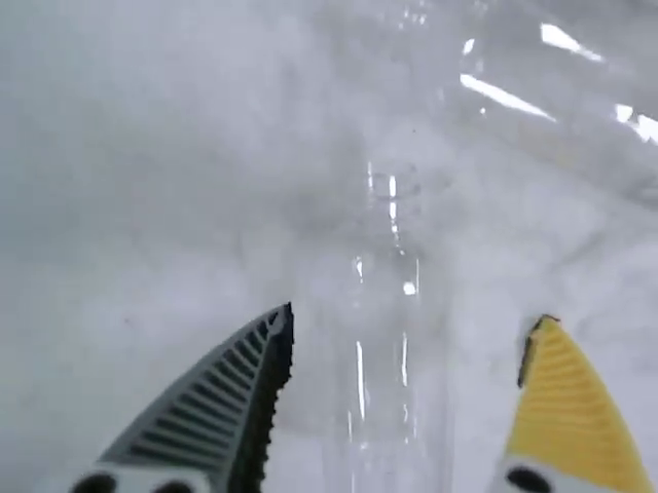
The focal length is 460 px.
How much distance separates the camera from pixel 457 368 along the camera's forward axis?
16.1cm

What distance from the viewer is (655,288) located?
0.492ft

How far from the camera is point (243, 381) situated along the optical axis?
0.326 ft

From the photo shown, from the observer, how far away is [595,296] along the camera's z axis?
15.1 centimetres

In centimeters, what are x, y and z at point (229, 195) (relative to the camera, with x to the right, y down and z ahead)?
(-3.0, -1.6, 13.9)

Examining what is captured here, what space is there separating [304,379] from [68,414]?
88 mm

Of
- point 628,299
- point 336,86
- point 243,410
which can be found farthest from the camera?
point 628,299

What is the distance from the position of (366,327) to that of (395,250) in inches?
1.14

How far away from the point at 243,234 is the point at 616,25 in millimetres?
118

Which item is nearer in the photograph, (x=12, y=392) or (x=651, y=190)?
(x=651, y=190)

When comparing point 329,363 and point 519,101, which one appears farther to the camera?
point 329,363

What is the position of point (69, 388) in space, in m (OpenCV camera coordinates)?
(-0.092, 0.050, 0.165)

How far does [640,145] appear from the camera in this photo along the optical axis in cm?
13.3

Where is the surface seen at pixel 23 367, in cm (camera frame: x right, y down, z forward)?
(-10.7, 4.1, 16.2)

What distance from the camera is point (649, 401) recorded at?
6.54 inches

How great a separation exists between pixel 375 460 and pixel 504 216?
10.3cm

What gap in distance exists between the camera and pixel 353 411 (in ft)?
0.551

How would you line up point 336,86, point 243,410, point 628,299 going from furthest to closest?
1. point 628,299
2. point 336,86
3. point 243,410

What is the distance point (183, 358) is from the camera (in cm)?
16.0

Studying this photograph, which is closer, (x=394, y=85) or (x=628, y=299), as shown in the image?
(x=394, y=85)

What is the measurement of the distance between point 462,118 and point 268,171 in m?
0.057

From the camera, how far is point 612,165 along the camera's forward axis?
0.136 m

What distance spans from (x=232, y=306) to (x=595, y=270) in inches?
4.60
